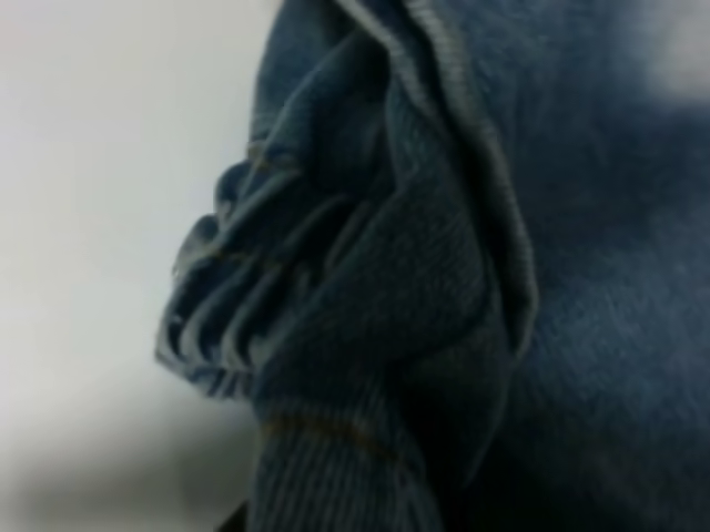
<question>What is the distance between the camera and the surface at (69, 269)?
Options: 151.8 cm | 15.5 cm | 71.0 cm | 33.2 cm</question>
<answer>15.5 cm</answer>
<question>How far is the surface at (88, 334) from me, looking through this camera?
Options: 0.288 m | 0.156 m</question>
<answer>0.156 m</answer>
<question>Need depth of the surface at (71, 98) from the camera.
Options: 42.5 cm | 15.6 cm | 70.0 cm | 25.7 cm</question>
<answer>15.6 cm</answer>
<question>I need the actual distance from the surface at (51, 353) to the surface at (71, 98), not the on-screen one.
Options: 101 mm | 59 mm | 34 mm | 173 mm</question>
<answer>59 mm</answer>
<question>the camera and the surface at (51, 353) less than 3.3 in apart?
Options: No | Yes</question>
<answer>No</answer>
